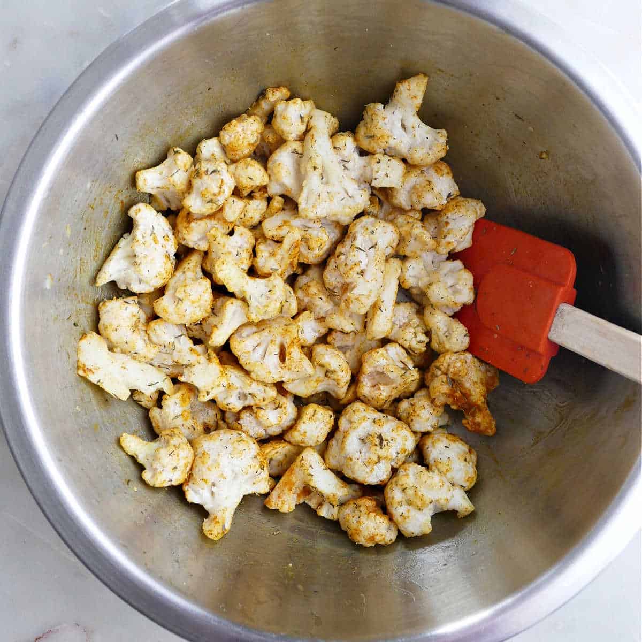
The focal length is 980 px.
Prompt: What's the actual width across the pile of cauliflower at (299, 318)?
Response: Around 0.178m

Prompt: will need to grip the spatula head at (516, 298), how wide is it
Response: Around 0.062m

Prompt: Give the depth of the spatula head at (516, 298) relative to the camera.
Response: Around 0.411m

